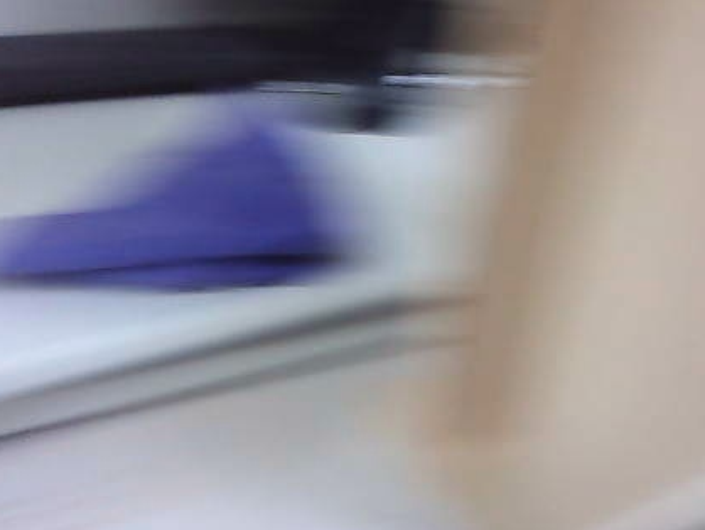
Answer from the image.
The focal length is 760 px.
Q: distance camera the purple cloth at (x=188, y=218)
(in inches) Reply in plain English.
A: Around 14.1 inches.
Q: Of the two, the spot at (x=414, y=179) and the board at (x=675, y=227), which is closest to the camera? Reply in plain English.
A: It's the board at (x=675, y=227).
Q: Which sits further from the lens, the spot at (x=290, y=446) or the spot at (x=274, y=100)? Reply in plain English.
A: The spot at (x=274, y=100) is deeper.
Q: I want to know how far the spot at (x=41, y=264) is from the camera. (in inches) Reply in plain English.
A: Approximately 13.7 inches.
Q: Distance from camera to the spot at (x=218, y=27): does it exceed 10 inches?
A: Yes.
Q: Which sits closer to the camera, the spot at (x=240, y=205) or the spot at (x=242, y=75), in this frame? Reply in plain English.
A: The closer one is the spot at (x=240, y=205).
Q: How far is the spot at (x=414, y=179) to the purple cloth at (x=188, y=218), in inches? Reply in plain English.
A: Roughly 7.0 inches in a straight line.
